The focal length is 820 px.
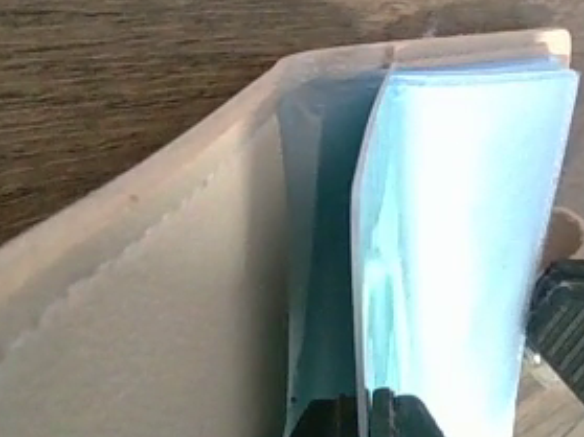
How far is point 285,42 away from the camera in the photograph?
0.358ft

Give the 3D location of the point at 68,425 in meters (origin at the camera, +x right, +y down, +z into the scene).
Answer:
(-0.022, 0.021, 0.087)

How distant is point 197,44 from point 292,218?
2.6cm

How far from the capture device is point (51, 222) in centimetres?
8.9

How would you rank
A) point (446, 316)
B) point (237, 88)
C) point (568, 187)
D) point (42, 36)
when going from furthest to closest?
point (568, 187) → point (446, 316) → point (237, 88) → point (42, 36)

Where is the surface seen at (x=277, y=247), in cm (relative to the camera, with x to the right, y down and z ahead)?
(-0.2, 0.4, 10.8)

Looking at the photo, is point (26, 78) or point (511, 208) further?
point (511, 208)

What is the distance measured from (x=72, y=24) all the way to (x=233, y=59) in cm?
2.3

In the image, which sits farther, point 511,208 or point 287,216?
point 511,208

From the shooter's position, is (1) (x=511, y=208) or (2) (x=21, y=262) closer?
(2) (x=21, y=262)

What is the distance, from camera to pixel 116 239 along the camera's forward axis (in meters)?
0.09

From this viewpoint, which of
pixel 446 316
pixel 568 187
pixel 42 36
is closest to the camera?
pixel 42 36

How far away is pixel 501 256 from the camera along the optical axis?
0.14 meters

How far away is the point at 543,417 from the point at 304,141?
0.14m

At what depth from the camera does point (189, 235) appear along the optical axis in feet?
0.31

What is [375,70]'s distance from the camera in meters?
0.12

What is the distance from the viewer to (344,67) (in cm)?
11.5

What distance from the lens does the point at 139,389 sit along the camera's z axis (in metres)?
0.09

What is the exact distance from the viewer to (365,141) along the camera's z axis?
0.11m

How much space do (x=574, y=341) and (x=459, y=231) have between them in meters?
0.04

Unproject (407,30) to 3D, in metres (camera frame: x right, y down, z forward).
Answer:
(0.018, -0.030, 0.129)

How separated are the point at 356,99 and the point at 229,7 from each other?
0.02m
